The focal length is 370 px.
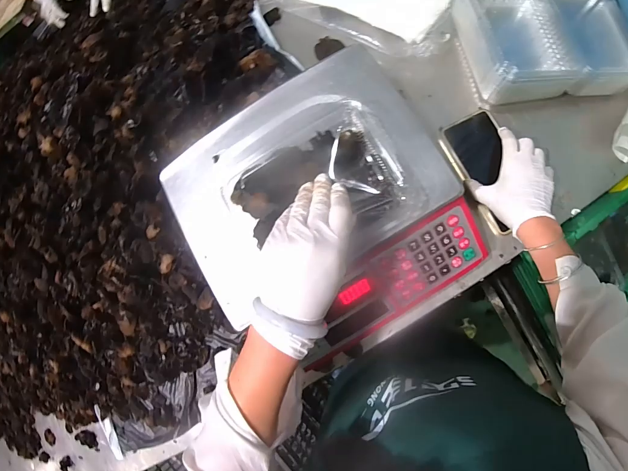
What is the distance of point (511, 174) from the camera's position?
0.39 metres

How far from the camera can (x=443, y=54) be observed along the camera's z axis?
1.584ft

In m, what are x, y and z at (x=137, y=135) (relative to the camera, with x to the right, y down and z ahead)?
(-0.264, -0.143, 0.489)

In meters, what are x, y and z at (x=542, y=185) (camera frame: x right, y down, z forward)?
(0.266, -0.064, 0.378)

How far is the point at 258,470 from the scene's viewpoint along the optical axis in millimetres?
295

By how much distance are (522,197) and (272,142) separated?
0.957ft

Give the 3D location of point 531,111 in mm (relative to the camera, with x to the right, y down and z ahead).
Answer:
(301, -185, 446)

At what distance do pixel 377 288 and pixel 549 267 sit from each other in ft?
0.65

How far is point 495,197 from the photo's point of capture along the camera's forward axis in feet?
1.30

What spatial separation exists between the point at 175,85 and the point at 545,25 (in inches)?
21.20

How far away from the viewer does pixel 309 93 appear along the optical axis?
15.87 inches

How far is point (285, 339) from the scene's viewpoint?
11.91 inches

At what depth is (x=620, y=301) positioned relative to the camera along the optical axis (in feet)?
0.91

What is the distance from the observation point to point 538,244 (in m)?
0.36

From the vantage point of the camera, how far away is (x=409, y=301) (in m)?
0.44
